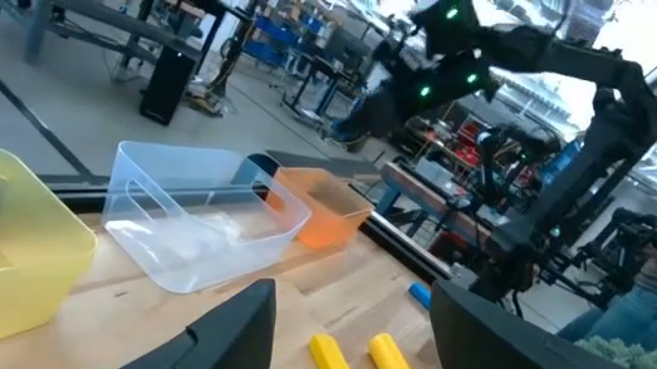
the yellow tub located at (6,244) approach-axis distance ahead of gripper (inches) = 7.2
L/R of the yellow tub located at (6,244) w.r.t. gripper = left
in-hand camera vertical offset from the gripper's centerline to the yellow block located at (327,355) (inches; positive means down) = 7.4
depth at the yellow block located at (327,355) (inches) = 15.2
